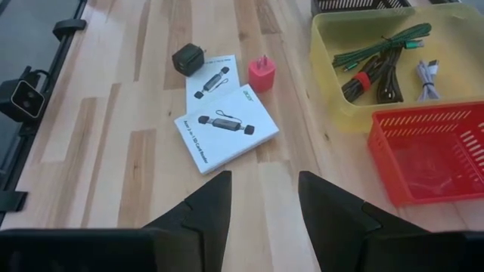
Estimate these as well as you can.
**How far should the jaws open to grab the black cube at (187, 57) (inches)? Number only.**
2.0

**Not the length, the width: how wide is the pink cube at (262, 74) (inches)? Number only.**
1.6

